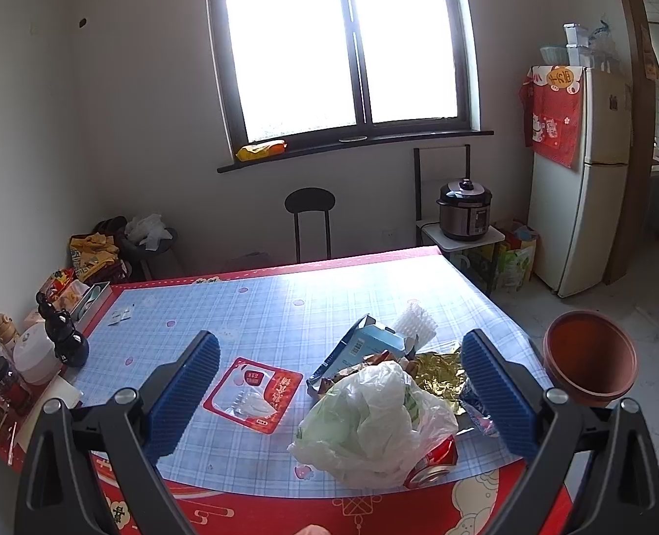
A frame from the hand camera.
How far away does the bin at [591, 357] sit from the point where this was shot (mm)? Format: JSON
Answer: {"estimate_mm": 519}
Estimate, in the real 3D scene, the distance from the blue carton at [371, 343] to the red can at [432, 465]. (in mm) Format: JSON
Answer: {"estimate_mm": 231}
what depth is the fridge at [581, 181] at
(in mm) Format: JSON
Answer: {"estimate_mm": 1098}
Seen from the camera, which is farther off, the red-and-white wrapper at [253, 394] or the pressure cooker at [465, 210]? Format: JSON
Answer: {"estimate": "pressure cooker"}
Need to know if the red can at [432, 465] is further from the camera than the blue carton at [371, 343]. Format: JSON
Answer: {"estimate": false}
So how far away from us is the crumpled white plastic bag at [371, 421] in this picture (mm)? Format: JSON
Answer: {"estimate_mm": 290}
